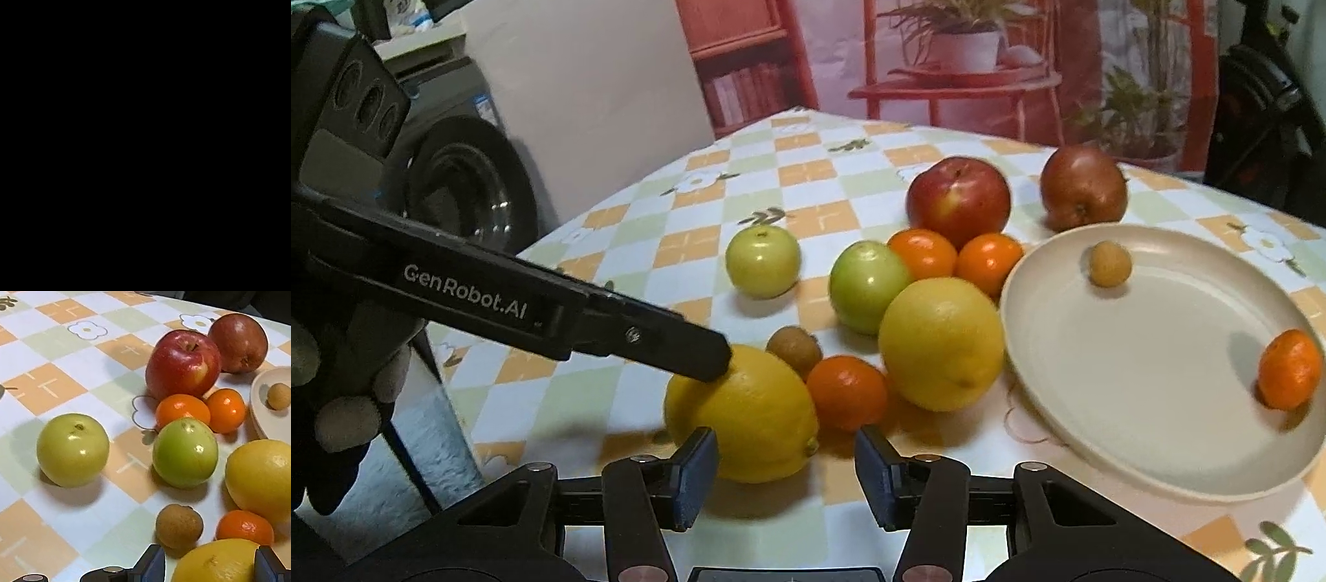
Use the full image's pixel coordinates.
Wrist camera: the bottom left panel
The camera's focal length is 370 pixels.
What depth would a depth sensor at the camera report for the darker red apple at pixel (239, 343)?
347mm.

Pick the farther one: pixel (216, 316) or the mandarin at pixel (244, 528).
Pixel (216, 316).

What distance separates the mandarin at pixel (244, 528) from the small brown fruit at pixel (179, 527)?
39mm.

